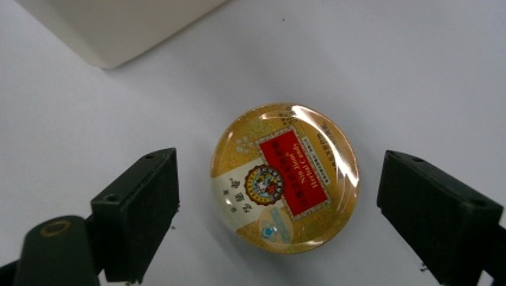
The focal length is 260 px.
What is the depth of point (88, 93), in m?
0.15
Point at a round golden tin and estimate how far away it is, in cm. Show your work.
Location: (285, 179)
Edge pixels: (285, 104), (285, 253)
Size in the image = 253 − 104 = 149 px
True size ≈ 7.0 cm
Depth = focal length × true size ÷ size in the image = 260 × 7.0 ÷ 149 = 12.2 cm
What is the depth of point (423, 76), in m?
0.17
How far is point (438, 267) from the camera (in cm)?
6.9
